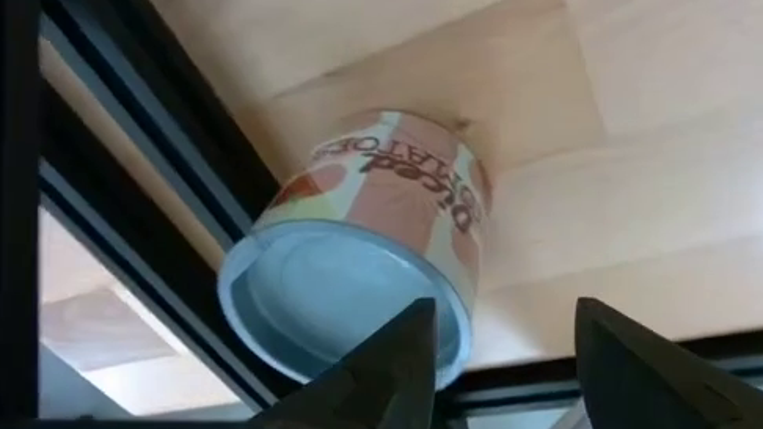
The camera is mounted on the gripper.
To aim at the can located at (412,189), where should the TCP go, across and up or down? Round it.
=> 0.02 meters left, 0.02 meters up
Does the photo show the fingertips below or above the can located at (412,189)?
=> below
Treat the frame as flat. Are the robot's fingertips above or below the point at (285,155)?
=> below
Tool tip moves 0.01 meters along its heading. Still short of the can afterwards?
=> yes
